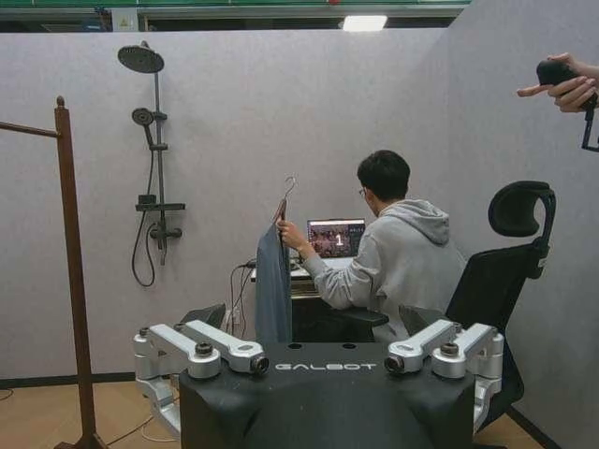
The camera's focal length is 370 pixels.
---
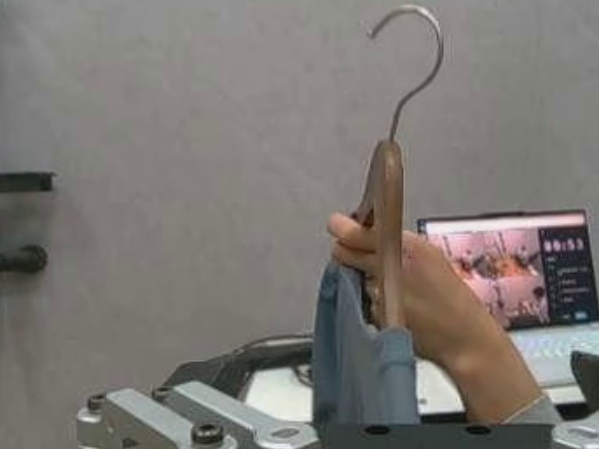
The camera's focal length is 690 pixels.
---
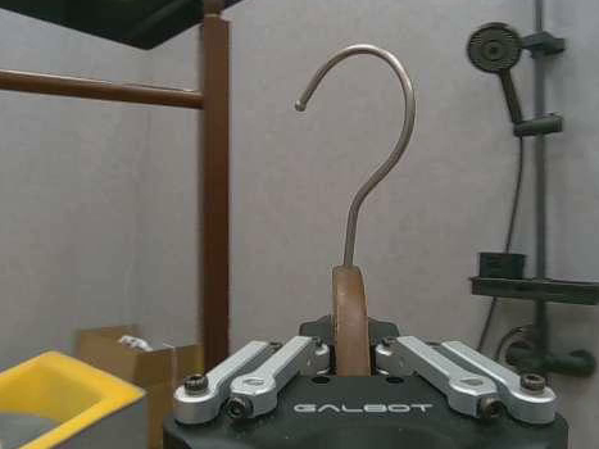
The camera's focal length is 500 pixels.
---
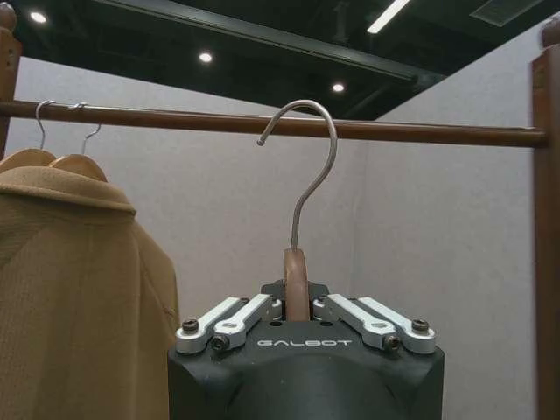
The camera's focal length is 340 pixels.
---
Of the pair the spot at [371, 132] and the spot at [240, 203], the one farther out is the spot at [240, 203].
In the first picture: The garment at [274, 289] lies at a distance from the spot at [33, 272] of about 1.87 m.
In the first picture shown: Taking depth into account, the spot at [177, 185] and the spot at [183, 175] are 0.07 m apart.
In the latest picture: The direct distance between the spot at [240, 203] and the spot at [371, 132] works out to 0.72 m.
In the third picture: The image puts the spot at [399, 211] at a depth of 1.41 m.
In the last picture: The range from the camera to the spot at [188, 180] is 1.06 m.
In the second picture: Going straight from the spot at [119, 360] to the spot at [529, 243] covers 0.90 m.
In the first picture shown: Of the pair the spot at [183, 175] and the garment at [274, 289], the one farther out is the spot at [183, 175].
